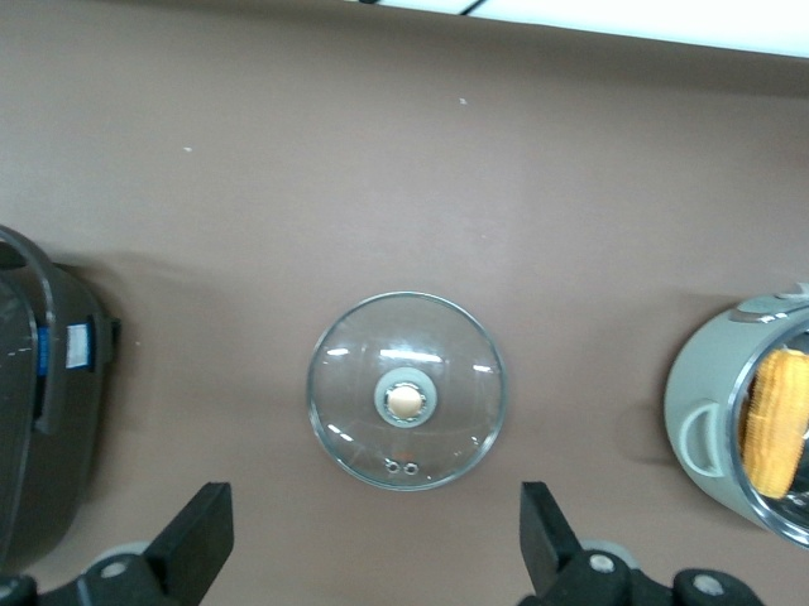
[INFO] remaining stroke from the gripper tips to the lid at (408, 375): 41 centimeters
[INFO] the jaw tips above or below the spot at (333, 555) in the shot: Above
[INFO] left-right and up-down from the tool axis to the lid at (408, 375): Right by 1 centimeter and down by 5 centimeters
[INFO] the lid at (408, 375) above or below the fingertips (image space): Above
